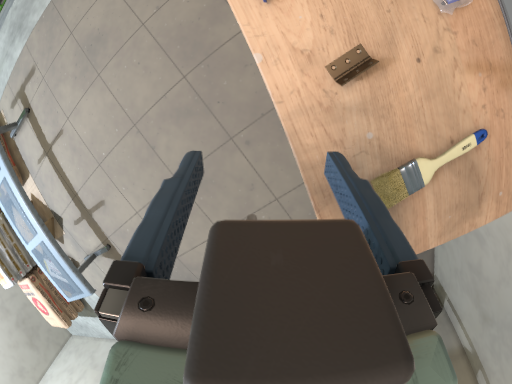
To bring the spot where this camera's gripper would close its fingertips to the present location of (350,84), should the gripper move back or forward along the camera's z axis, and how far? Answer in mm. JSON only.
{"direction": "forward", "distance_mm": 152}

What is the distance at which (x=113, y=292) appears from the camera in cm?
6.7

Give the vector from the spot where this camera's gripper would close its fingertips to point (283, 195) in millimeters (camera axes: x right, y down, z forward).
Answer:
(140, 38, 1191)

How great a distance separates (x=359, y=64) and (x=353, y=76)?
29mm

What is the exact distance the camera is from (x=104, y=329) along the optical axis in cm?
229.3

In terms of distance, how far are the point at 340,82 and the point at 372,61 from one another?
0.055 m

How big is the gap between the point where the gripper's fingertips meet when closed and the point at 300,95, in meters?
0.210

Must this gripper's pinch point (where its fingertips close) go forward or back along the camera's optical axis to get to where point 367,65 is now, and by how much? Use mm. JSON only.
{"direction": "forward", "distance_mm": 121}

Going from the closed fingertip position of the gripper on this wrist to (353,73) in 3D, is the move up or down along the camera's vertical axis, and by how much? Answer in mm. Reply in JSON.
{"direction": "up", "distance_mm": 137}

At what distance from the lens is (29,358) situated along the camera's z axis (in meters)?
1.832

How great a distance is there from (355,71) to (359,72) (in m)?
0.012

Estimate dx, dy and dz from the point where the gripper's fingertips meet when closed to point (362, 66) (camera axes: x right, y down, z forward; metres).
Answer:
(0.137, -0.148, 0.129)

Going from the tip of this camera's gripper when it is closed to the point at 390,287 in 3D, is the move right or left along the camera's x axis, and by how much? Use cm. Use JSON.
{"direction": "right", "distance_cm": 3.1}

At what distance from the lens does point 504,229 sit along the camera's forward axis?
589mm

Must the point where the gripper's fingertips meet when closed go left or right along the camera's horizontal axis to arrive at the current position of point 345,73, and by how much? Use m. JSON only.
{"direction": "right", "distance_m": 0.115}

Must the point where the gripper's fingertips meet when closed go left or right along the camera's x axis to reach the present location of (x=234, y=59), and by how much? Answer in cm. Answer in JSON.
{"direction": "left", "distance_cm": 10.8}

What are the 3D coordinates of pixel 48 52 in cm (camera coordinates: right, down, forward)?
(-139.5, -93.8, 114.9)

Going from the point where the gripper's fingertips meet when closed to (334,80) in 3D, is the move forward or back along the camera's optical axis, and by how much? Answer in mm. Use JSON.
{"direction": "forward", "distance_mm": 152}

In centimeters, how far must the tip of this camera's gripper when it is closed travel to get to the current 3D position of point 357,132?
23.6

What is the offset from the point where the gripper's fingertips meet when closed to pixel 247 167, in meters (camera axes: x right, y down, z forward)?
(-0.050, -0.106, 1.153)
